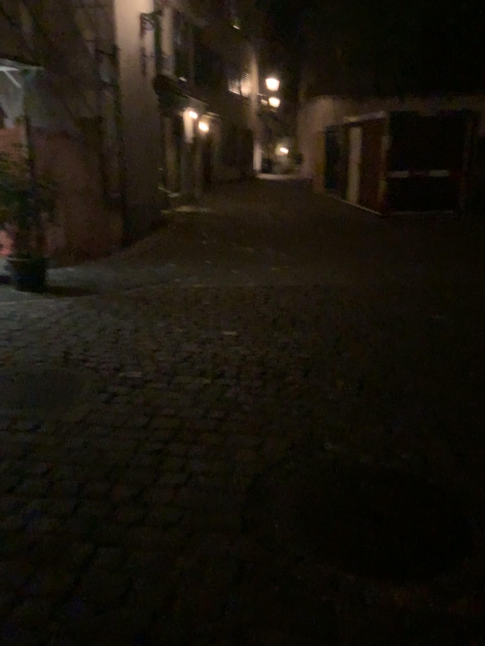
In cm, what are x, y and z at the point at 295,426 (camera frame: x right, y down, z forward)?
(30, 62, 303)

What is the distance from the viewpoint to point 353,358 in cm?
422

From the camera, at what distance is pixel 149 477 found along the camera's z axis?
8.26 ft

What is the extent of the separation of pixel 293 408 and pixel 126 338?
2.01 m

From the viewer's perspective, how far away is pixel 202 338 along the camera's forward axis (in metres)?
4.74

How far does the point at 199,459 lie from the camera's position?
2.67 metres

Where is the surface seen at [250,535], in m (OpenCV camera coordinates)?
(0.03, 0.86, 2.12)

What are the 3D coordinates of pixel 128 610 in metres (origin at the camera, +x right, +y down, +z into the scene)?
(-0.37, 0.96, 1.76)

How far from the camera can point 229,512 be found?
226 cm

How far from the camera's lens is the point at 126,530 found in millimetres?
2145

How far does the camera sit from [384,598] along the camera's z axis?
1.80m

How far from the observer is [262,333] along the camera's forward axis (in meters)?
4.93

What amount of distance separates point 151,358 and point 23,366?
0.93 meters

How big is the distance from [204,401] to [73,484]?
3.51 feet

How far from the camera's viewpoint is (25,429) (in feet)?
9.81
